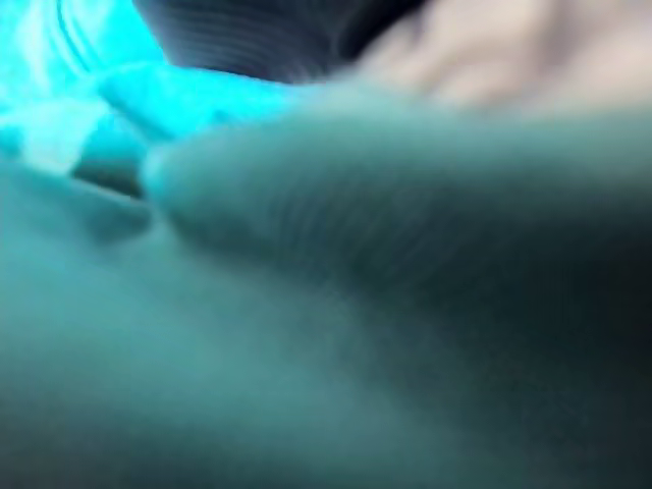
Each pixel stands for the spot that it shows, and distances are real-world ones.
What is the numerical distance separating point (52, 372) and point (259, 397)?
0.03 m

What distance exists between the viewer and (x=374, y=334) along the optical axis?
61mm

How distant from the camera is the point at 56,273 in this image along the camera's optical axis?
0.06 m

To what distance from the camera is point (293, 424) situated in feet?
0.16

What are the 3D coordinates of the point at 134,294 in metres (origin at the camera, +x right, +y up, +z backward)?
(-0.036, -0.006, -0.059)

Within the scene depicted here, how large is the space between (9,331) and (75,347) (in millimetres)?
10

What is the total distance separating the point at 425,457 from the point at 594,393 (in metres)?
0.03

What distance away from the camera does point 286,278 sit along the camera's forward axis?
6.2cm

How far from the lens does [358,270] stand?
2.29 inches

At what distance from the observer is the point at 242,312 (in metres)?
0.06

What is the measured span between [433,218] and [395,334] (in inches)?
0.93

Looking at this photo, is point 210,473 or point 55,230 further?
point 55,230

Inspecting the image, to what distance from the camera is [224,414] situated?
0.05 metres

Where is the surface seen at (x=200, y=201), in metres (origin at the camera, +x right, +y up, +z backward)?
(-0.025, 0.012, -0.061)

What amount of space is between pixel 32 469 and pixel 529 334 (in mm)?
76

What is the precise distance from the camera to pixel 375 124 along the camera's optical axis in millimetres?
51

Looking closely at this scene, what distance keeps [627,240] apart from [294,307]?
0.05m

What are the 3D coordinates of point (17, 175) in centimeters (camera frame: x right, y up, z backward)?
(-7.6, 2.1, -7.6)

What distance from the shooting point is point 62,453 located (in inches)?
1.67
